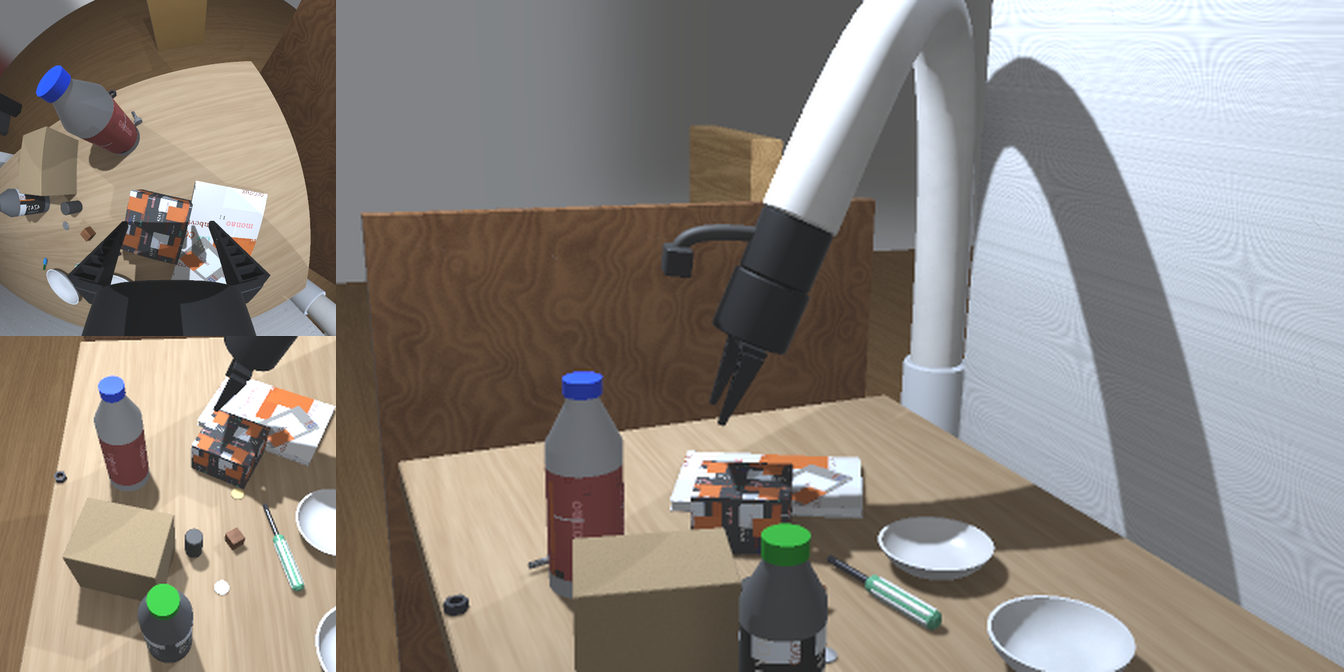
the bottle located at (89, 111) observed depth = 0.11 m
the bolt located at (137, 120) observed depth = 0.23 m
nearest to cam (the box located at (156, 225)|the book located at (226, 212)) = The box
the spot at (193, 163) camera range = 0.23 m
